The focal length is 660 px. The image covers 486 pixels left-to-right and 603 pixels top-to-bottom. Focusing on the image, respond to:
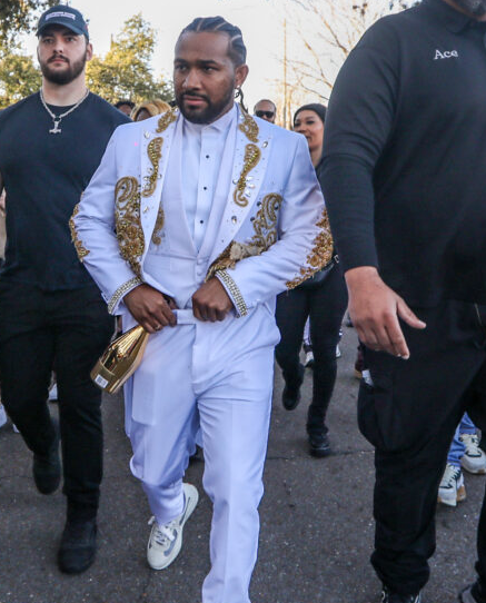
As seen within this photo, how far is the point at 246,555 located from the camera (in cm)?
218

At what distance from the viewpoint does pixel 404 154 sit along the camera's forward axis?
80.0 inches

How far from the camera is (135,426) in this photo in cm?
251

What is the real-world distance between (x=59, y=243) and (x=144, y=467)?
3.35 feet

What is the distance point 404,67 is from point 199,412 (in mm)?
1326

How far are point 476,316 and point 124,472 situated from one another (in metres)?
2.38

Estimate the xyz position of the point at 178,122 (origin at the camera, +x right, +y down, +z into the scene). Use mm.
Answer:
(-250, -692, 2515)

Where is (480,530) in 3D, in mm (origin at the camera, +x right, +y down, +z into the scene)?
(818, 780, 2333)

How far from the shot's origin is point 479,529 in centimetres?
233

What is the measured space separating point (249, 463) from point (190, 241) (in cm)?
79

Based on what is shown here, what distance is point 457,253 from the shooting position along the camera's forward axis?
79.6 inches

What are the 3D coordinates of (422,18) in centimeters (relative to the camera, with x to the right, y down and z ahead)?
(58, -91, 207)

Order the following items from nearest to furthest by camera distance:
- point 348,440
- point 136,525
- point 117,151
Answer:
point 117,151, point 136,525, point 348,440

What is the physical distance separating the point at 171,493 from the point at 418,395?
113 centimetres

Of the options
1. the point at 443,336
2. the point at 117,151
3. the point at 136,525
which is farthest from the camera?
the point at 136,525

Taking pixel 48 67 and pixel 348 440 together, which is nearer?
pixel 48 67

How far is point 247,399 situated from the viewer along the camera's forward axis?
7.39 feet

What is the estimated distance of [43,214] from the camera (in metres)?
2.89

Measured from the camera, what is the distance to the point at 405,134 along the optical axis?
2018 millimetres

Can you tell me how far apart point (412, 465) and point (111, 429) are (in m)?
2.62

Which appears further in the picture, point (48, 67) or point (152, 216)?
point (48, 67)

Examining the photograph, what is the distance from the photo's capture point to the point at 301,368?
4.56 metres

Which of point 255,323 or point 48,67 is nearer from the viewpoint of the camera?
point 255,323
